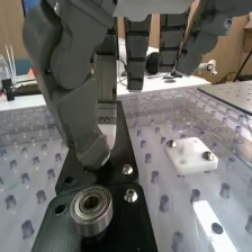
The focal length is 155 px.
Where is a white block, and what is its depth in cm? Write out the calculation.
Pixel: (191, 155)
Edge pixels: (170, 158), (211, 152)
Apparent size = √((211 − 170)² + (158 − 152)²) = 41 px
True size ≈ 3.7 cm
Depth = focal length × true size ÷ apparent size = 155 × 3.7 ÷ 41 = 14.0 cm
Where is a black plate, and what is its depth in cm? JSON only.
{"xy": [126, 220], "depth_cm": 9.4}
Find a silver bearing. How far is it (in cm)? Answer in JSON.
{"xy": [91, 211], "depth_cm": 8.3}
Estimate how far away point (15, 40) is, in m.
2.27
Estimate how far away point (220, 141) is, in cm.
17.3
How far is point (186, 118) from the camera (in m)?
0.23
